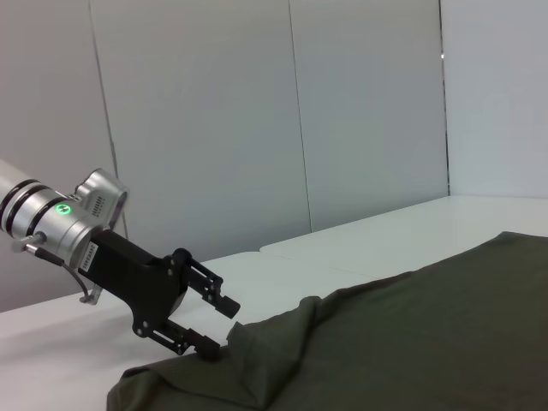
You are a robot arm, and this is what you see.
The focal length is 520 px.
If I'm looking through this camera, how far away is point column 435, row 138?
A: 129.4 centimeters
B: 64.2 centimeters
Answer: A
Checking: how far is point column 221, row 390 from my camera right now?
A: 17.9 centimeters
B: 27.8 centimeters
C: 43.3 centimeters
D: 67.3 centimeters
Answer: C
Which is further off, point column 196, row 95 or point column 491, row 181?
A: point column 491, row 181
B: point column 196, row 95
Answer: A
